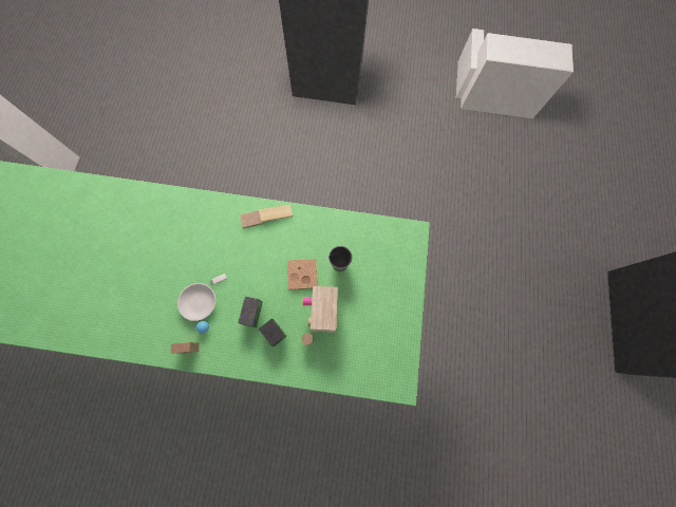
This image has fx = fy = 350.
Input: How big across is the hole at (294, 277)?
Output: 2.6 cm
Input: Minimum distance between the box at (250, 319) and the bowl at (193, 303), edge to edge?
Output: 8.8 cm
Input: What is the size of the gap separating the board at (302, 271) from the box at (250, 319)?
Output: 8.3 cm
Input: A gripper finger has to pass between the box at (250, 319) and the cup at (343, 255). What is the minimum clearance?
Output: 22.7 cm
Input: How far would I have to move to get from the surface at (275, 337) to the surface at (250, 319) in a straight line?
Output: 8.5 cm
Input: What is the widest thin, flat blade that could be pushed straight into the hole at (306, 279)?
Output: 2.7 cm
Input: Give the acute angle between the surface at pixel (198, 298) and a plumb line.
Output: 88°
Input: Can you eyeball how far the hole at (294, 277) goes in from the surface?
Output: 0.7 cm
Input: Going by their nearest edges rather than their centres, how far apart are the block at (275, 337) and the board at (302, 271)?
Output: 9.7 cm
